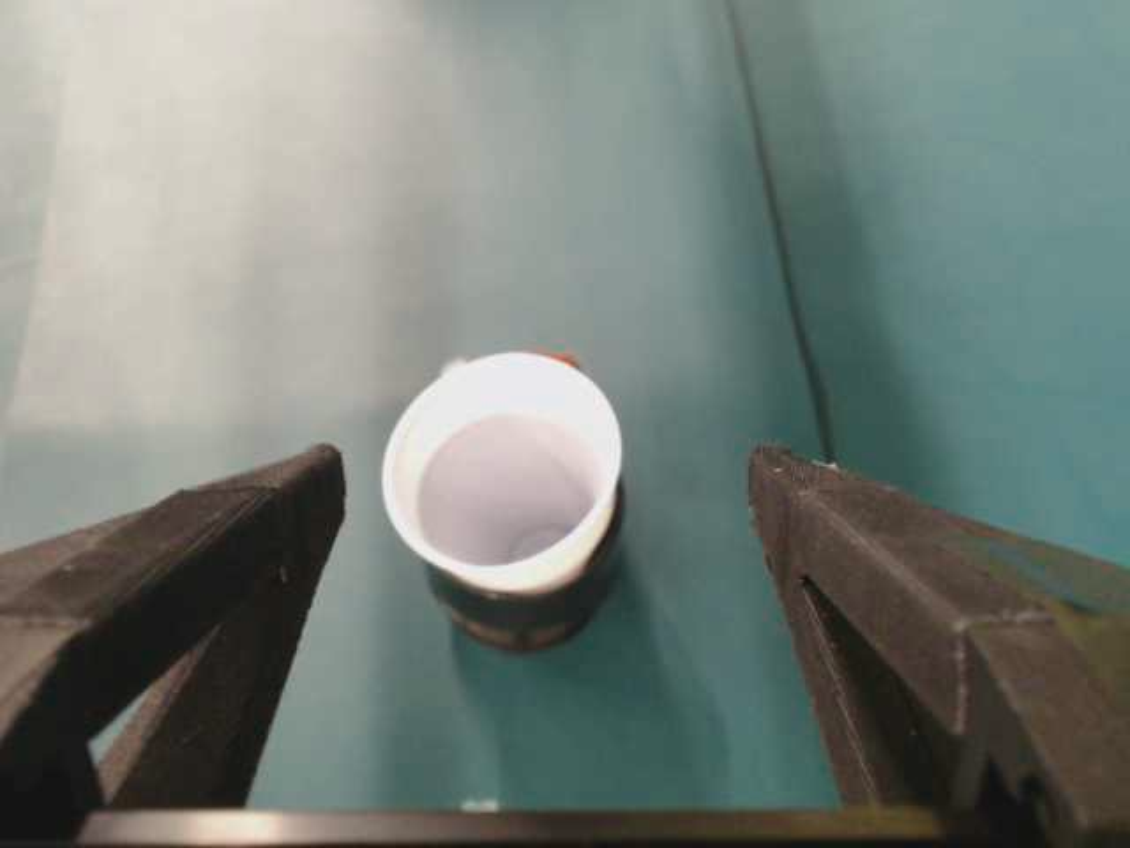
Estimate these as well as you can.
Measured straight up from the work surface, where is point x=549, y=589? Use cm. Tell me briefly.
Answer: Its height is 5.8 cm.
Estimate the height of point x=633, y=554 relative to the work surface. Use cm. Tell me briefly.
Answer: It's 0.0 cm up.
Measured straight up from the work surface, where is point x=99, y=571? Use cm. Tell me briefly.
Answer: Its height is 32.6 cm.
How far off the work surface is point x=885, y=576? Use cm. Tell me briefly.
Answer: It's 32.3 cm up.
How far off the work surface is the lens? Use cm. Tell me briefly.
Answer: It's 39.7 cm up.
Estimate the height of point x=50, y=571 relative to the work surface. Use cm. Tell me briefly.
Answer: Its height is 32.6 cm.
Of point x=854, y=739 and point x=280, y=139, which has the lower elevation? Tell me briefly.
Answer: It's point x=280, y=139.
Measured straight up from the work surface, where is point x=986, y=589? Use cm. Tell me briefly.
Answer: Its height is 32.9 cm.
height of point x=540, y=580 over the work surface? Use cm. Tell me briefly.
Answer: Its height is 6.8 cm.
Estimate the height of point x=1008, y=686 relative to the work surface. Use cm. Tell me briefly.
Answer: Its height is 33.6 cm.
